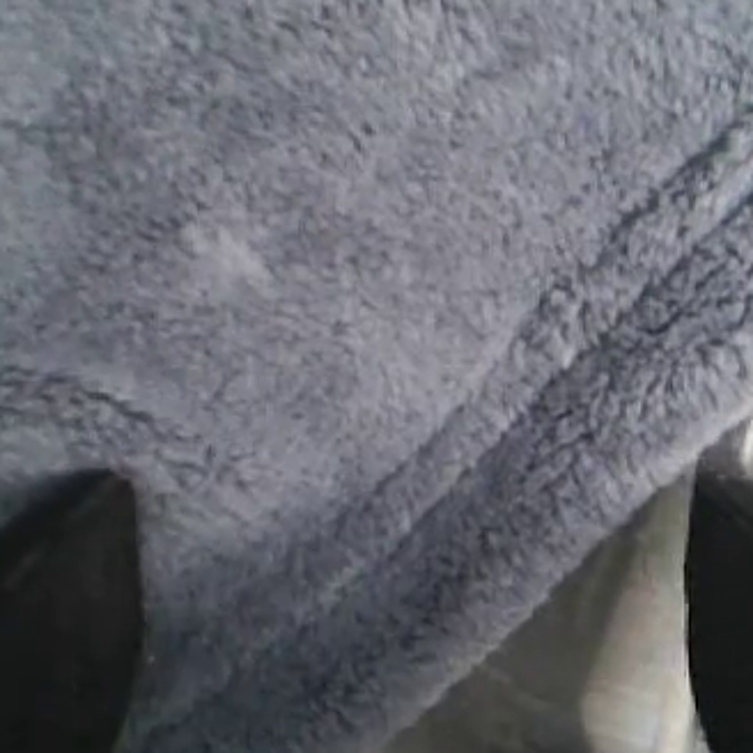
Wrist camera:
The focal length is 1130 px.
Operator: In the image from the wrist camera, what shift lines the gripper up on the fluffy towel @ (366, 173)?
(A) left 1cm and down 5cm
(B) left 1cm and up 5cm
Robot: B
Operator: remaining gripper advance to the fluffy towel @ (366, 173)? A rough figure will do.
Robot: 1cm
